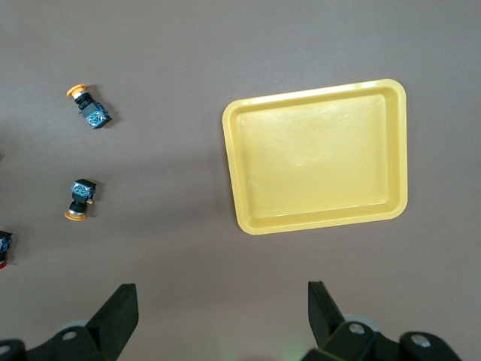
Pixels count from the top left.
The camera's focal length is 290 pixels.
(1) In the tool frame, what's the up-or-down component of the offset to the yellow tray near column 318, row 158 from the tool axis, in centimeters? No need to be exact.
Solution: up by 6 cm
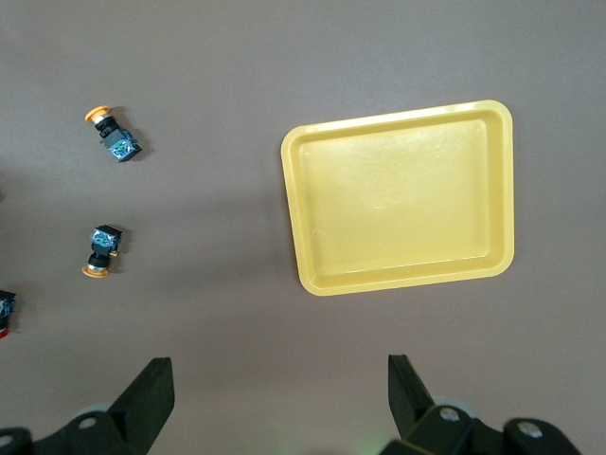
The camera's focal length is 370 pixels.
(2) In the tool frame, what's the up-or-down component of the offset to the yellow tray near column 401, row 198 from the tool axis, in centimeters? No need to be exact.
Solution: up by 6 cm
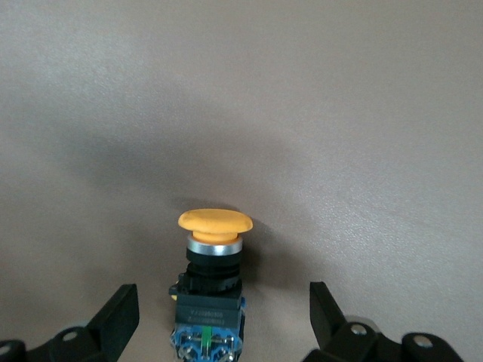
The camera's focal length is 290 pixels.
(3) In the tool frame, what's the up-or-down component of the offset to the orange-yellow cap from the tool axis, in centimeters? No need to be exact.
Solution: up by 4 cm
